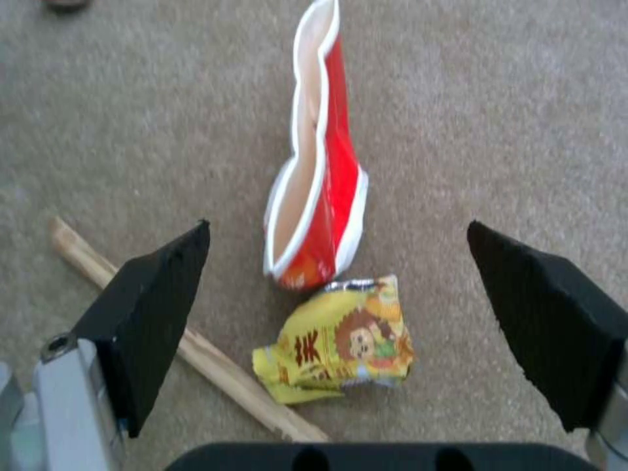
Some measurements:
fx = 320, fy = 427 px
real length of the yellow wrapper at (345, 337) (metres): 0.105
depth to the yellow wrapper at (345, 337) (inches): 8.5
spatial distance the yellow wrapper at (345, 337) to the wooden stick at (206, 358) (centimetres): 9.6
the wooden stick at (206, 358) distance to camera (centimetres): 21.6
